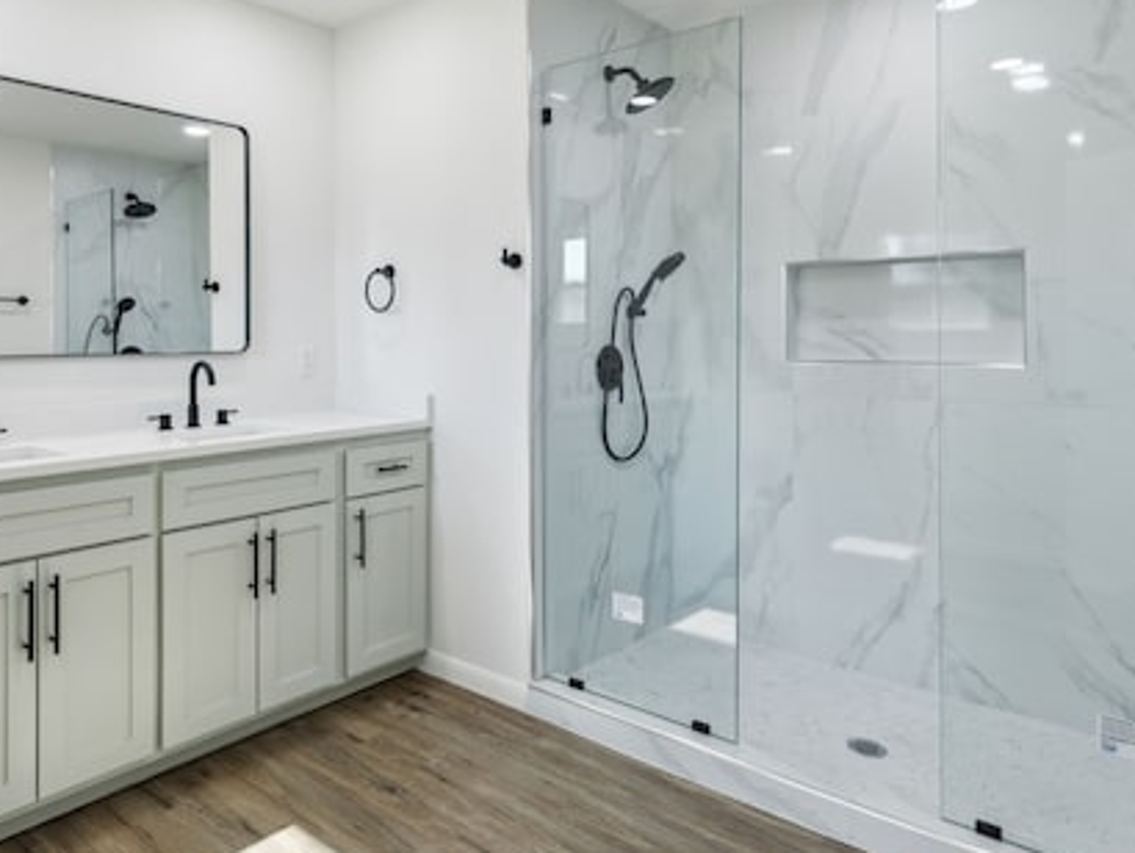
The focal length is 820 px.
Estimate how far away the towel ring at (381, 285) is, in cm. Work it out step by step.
Endpoints: (381, 264), (381, 314)
Real size ≈ 20.7 cm
Size in the image = 314 - 264 = 50 px
Depth = focal length × real size / size in the image = 820 × 20.7 / 50 = 339.5 cm
